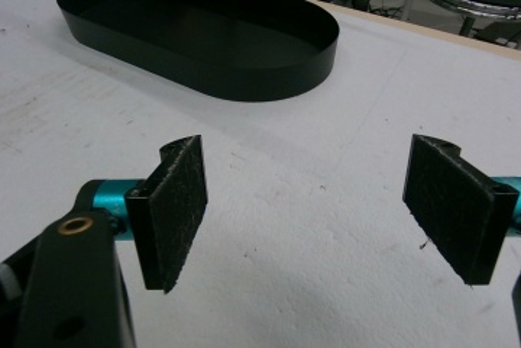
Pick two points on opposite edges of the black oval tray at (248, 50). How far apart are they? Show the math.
Actual size ≈ 22.0 cm
Opposite edges: (97, 50), (335, 50)
Size in the image = 335 - 97 = 238 px
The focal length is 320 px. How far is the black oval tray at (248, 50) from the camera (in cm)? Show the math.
Distance from the camera = focal length · actual size / size in the image = 320 · 22.0 / 238 = 29.6 cm
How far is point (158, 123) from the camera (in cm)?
23.1
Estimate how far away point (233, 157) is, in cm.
21.0
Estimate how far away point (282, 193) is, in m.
0.191
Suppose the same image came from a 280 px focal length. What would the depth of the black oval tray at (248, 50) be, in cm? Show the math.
Distance from the camera = focal length · actual size / size in the image = 280 · 22.0 / 238 = 25.9 cm
